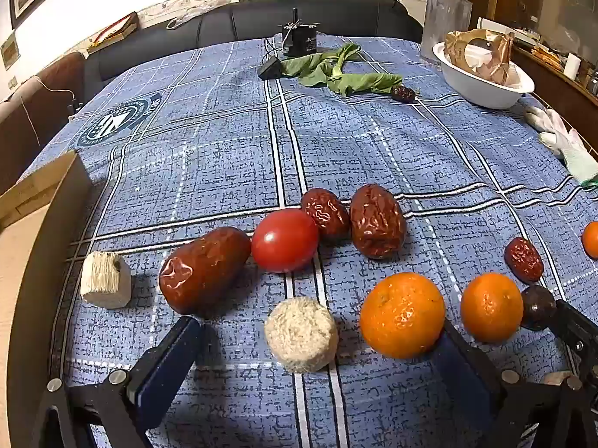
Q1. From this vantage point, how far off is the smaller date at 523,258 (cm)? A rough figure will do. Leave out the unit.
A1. 12

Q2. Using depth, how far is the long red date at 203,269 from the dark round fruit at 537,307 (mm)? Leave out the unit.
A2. 161

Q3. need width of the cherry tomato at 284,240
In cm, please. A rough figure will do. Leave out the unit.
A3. 3

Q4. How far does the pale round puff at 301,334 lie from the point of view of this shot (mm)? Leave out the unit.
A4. 83

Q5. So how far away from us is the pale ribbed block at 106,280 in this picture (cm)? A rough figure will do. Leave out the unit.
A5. 10

